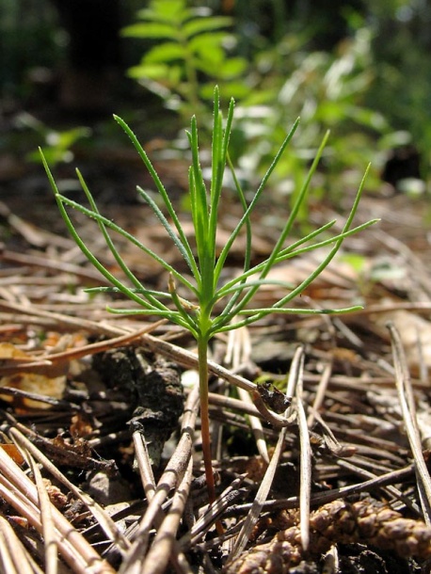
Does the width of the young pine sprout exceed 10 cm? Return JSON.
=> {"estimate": false}
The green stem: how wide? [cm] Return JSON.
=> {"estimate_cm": 0.1}
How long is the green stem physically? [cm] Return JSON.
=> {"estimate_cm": 2.4}
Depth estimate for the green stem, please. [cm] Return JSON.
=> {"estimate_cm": 13.3}
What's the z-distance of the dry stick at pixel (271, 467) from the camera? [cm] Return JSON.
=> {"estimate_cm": 14.2}
